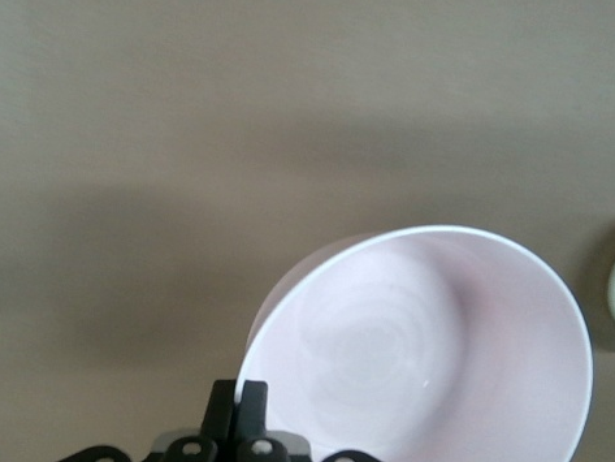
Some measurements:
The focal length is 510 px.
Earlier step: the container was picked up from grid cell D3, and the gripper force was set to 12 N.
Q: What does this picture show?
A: It shows a black gripper at the rim of an empty pale pink container above a plain brownish surface.
Q: What's the spatial distance between the point at (564,106) and the point at (429,98), in centimeters?
A: 10.3 cm.
Q: Camera-wise, the point at (34,236) or the point at (291,285), which is closer?
A: The point at (291,285).
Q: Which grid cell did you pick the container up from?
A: Grid cell D3.
Q: Give the depth of the pink bowl @ (421,378) relative to the camera. Measure in centimeters.
A: 21.0 cm.
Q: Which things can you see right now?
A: I can see a pale pink cup or bowl, black gripper fingers, a plain tan surface and part of a pale object at the right edge.
Q: Find how much deeper the point at (90,267) is than the point at (405,432) in this image. Measure in centimeters.
A: 10.6 cm.
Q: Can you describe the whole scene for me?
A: A pale pink, round container with a white-looking rim is tilted so its empty inside faces the camera, with black gripper fingers at its rim. Behind it is a plain tan surface with soft shadows. A small part of another pale object shows at the right edge.
